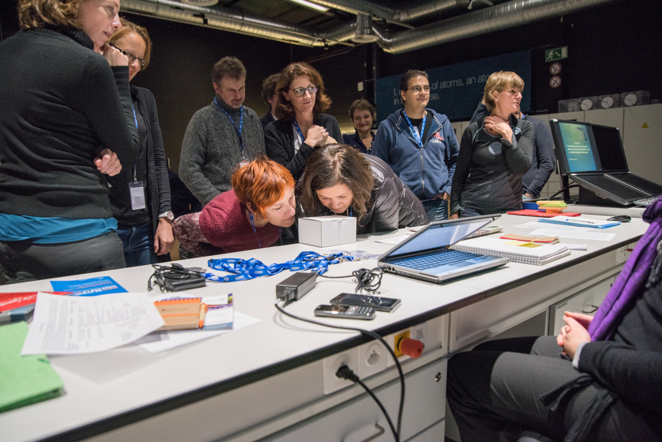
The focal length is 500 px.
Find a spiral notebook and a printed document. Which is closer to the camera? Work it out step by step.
Spiral notebook: at (514, 250), depth ≈ 140.5 cm
Printed document: at (89, 323), depth ≈ 94.4 cm
Comparison: 94.4 < 140.5
Closer to the camera: printed document
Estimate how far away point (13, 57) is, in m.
1.18
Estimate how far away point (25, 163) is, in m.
1.19
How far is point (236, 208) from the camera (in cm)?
166.7
